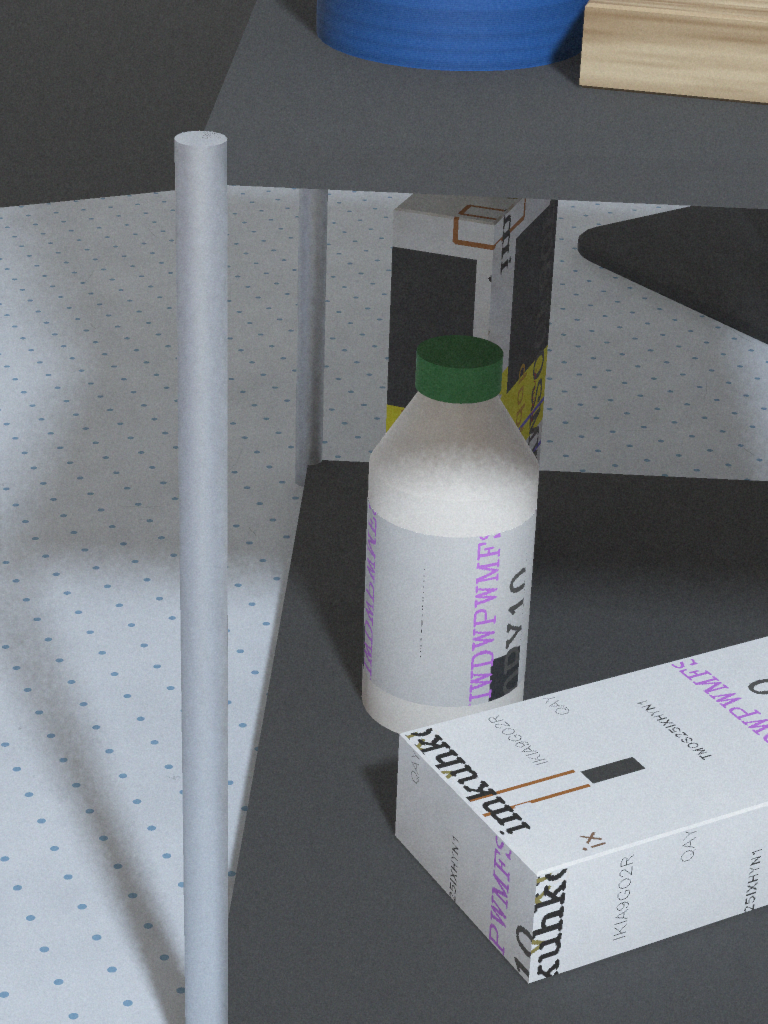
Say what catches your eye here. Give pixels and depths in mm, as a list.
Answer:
- bottle (448,545): 746 mm

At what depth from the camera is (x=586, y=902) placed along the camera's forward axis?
658 millimetres

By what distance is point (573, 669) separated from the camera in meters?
0.831

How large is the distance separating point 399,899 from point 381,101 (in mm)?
275

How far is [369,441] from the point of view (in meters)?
1.037

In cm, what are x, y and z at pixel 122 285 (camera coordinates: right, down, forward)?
(-14.6, -12.7, 121.1)

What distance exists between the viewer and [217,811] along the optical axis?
59.3 centimetres

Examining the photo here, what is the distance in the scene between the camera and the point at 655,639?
0.853m

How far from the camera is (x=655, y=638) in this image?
2.802 feet

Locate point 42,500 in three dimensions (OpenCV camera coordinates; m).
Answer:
(-0.153, -0.005, 0.970)

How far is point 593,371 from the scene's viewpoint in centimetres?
112.2

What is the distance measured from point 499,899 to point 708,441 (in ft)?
1.406

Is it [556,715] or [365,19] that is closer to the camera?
[365,19]

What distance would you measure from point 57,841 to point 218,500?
0.232 meters

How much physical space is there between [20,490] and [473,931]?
14.91 inches

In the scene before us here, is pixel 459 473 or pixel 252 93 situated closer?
pixel 252 93

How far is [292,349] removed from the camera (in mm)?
1136

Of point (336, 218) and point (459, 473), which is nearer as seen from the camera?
point (459, 473)
